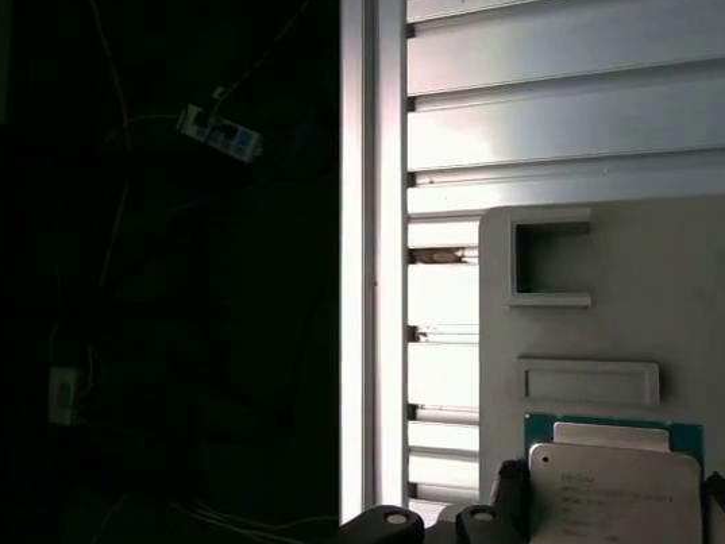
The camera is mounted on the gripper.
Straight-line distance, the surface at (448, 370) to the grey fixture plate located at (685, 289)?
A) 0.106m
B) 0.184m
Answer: A
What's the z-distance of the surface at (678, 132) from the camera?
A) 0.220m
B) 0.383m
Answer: A
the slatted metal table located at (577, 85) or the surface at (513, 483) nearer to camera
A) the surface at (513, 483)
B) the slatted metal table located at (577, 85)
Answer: A
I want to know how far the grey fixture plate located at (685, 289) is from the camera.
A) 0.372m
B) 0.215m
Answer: B
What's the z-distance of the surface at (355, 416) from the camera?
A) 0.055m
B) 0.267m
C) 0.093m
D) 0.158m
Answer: B
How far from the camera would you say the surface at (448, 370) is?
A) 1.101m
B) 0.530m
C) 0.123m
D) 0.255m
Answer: D
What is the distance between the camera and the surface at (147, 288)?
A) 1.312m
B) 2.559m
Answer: A
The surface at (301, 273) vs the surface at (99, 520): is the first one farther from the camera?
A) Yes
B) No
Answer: B
